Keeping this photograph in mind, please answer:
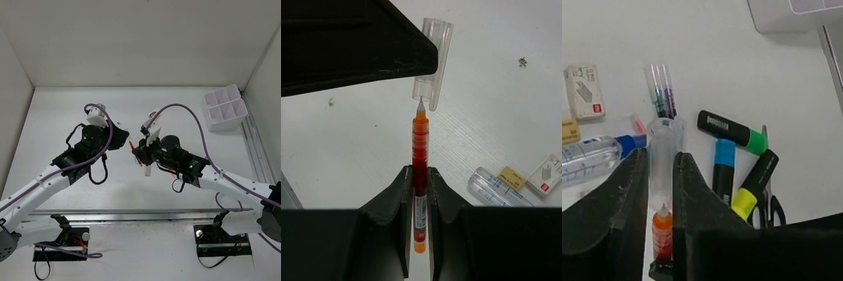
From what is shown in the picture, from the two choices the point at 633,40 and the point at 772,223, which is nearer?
the point at 633,40

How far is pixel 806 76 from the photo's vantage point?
2.169 feet

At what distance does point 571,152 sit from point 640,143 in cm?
7.7

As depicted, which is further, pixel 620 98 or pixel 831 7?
pixel 831 7

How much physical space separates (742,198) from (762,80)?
18.8 cm

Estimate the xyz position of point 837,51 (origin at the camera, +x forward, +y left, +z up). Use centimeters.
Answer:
(81.9, -27.0, 18.0)

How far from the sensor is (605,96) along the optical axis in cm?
42.2

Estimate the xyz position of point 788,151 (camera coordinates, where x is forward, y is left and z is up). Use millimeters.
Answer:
(590, -123, -15)

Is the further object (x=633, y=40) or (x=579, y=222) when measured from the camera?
(x=633, y=40)

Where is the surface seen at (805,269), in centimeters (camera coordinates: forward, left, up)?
(3.3, -0.8, -1.0)

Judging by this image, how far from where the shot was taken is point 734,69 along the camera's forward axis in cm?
55.6

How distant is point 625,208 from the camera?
0.092 m

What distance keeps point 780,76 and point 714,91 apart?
5.65 inches

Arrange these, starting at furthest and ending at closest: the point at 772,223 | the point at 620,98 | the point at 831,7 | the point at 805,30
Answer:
the point at 805,30 > the point at 831,7 > the point at 772,223 > the point at 620,98

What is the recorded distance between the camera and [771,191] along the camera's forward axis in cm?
54.0

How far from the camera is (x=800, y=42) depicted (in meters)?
0.670

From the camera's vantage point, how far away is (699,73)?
0.513 m

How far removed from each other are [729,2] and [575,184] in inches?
13.90

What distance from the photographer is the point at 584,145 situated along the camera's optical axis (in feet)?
1.203

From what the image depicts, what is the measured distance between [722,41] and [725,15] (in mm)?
47

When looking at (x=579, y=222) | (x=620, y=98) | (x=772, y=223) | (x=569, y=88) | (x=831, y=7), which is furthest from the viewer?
(x=831, y=7)

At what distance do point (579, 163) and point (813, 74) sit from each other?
45.2cm

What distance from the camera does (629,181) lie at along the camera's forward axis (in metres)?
0.110
